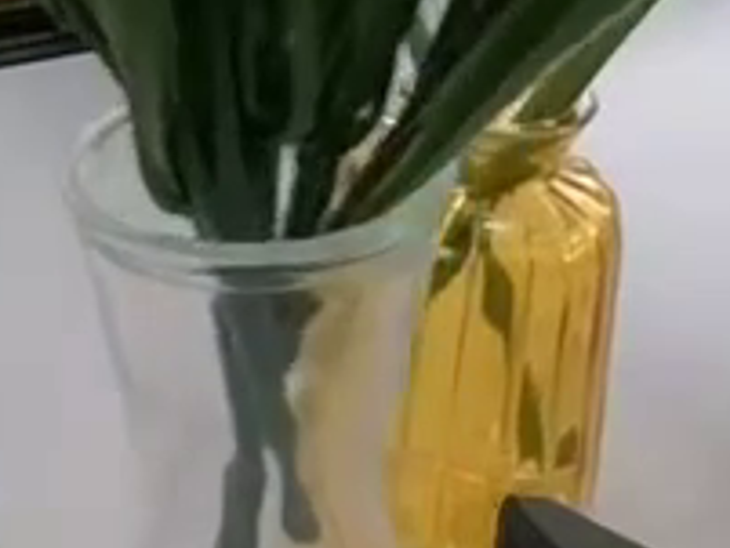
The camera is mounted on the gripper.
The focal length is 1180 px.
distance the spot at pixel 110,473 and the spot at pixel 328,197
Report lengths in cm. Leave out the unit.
20
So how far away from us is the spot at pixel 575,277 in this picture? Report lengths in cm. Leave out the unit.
23
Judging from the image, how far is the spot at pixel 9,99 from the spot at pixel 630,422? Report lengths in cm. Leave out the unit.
28
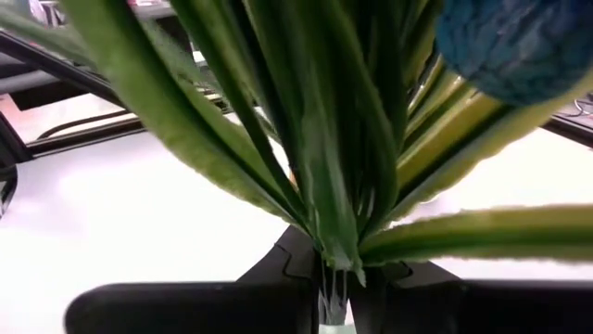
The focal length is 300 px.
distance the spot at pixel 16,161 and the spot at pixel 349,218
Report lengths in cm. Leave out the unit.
58
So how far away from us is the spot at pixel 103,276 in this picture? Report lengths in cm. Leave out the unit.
29
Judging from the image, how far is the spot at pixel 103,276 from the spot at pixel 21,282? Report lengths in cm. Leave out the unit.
8
